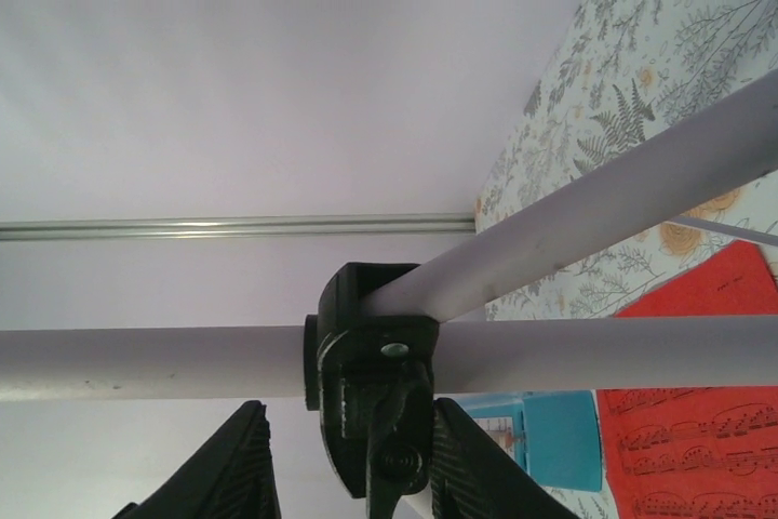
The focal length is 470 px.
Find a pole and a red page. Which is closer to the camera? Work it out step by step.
Pole: pixel (735, 141), depth ≈ 6.7 cm
Red page: pixel (700, 442), depth ≈ 30.4 cm
Comparison: 6.7 < 30.4
Closer: pole
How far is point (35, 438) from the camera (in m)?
0.765
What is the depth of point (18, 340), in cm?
12.4
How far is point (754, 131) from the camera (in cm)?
6.5
